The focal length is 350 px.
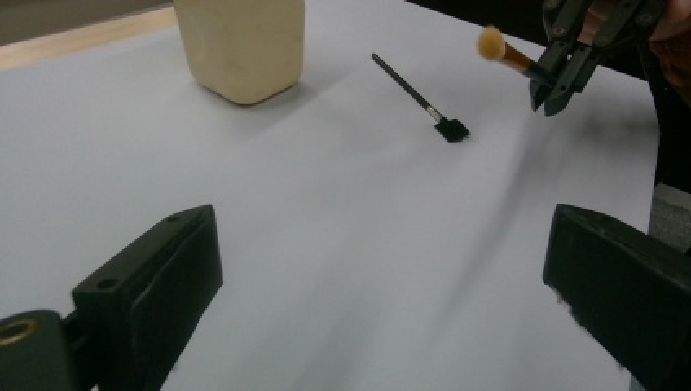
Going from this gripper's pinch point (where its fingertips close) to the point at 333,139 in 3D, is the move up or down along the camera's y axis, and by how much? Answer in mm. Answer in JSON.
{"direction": "up", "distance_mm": 52}

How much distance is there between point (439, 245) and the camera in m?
0.226

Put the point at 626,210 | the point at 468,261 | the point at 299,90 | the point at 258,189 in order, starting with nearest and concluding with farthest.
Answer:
1. the point at 468,261
2. the point at 258,189
3. the point at 626,210
4. the point at 299,90

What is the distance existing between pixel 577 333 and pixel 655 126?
0.976ft

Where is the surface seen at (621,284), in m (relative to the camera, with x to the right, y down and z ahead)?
(0.055, 0.018, 0.069)

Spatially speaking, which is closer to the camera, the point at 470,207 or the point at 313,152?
the point at 470,207

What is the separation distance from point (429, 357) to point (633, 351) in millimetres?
121

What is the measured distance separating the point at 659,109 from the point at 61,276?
546 mm

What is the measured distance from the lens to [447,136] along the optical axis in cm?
30.6

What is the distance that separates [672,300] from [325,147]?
239mm

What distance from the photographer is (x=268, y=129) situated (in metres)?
0.289

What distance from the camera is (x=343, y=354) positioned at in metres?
0.173

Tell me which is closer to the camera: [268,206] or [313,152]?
[268,206]

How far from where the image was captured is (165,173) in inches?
9.56

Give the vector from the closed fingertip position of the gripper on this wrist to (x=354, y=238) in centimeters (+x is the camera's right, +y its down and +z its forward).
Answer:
(-0.4, 2.1, 11.1)

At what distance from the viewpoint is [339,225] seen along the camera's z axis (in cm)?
22.9

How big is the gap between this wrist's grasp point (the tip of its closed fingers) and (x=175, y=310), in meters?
0.064

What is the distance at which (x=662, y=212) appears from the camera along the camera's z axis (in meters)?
1.249

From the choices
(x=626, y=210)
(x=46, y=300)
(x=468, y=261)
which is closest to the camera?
(x=46, y=300)

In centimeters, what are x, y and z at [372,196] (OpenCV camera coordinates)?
(2.0, 0.1, 25.1)

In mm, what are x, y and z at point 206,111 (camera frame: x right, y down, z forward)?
(-116, -70, 296)

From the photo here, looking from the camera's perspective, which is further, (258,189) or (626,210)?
(626,210)

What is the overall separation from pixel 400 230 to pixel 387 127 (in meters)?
0.113

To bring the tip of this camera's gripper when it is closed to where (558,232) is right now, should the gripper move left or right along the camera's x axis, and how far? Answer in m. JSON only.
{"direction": "right", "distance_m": 0.042}

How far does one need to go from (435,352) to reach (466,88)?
28.8 centimetres

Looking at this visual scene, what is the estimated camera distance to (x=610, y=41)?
0.206 metres

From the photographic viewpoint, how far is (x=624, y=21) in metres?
0.205
